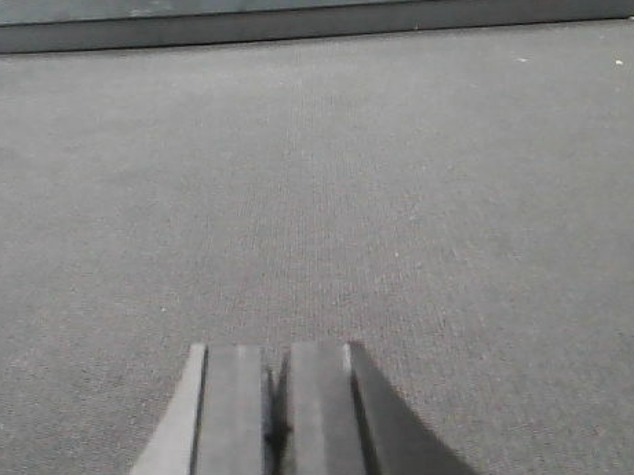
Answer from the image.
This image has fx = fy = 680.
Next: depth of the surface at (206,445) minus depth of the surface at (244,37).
-83.6 cm
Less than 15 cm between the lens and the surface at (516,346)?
no
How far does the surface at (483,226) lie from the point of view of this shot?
44.1 cm
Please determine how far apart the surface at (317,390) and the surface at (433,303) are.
27.8 cm
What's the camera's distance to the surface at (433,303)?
37.0 cm
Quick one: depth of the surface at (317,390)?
9.9 cm
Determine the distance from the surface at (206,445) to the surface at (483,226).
37.4 cm
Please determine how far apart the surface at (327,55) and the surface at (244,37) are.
15.1 cm
